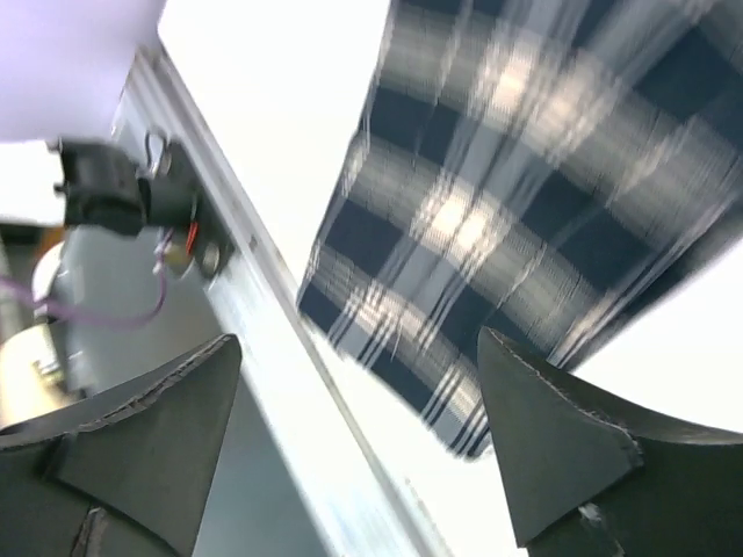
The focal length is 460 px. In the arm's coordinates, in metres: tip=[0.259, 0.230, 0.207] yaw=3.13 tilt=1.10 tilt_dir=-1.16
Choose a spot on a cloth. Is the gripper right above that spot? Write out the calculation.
Cloth: at (546, 147)
Where the gripper would land: (536, 322)
Gap right in the image ~ 0.017 m
Gap up in the image ~ 0.101 m
Image right, in the arm's axes = (cos(yaw), sin(yaw)) = (cos(3.13), sin(3.13)) = (-1.000, 0.012)
Image up, in the arm's axes = (-sin(yaw), cos(yaw)) = (-0.012, -1.000)
Move = gap right * image right + gap up * image up = 0.017 * (-1.000, 0.012) + 0.101 * (-0.012, -1.000) = (-0.018, -0.101) m
Goal = tip + move = (0.259, 0.230) + (-0.018, -0.101) = (0.241, 0.129) m
Distance to move = sqrt((-0.018)**2 + (-0.101)**2) = 0.103 m
Lined up (within 0.02 m)? 0.103 >= 0.02, so no
